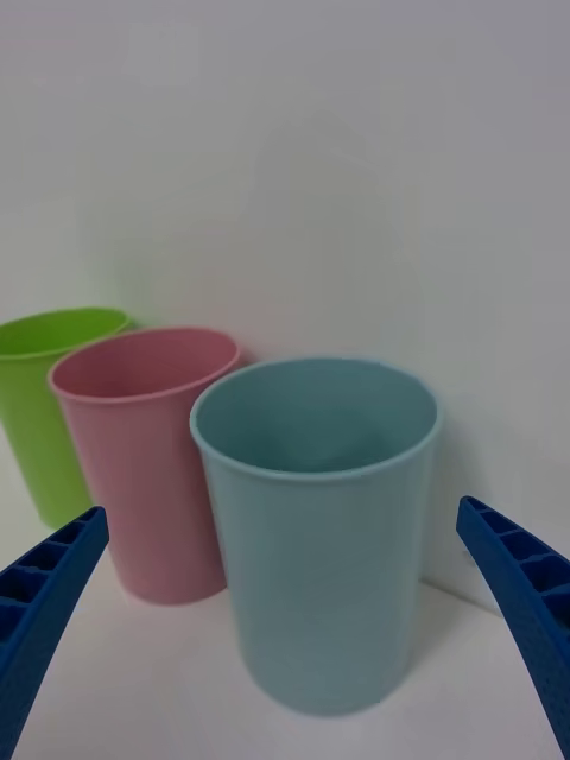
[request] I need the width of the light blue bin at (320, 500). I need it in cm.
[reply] About 13.7 cm
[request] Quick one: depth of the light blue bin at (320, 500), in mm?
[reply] About 246 mm
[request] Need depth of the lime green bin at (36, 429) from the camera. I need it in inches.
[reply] About 18.7 in
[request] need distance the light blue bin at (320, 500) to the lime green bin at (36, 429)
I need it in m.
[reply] About 0.355 m
